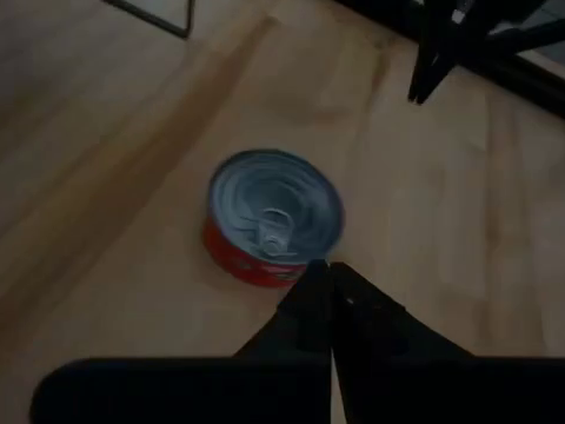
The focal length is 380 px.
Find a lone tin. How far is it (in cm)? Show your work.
Position in the image: (272, 218)
Opposite edges: (206, 209), (341, 228)
Span in pixels = √((341 - 206)² + (228 - 209)²) = 136 px
Real span ≈ 8.2 cm
Distance = focal length · real span / span in pixels = 380 · 8.2 / 136 = 22.9 cm
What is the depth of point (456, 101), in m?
0.444
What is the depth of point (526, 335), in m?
0.277
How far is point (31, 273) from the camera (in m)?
0.195
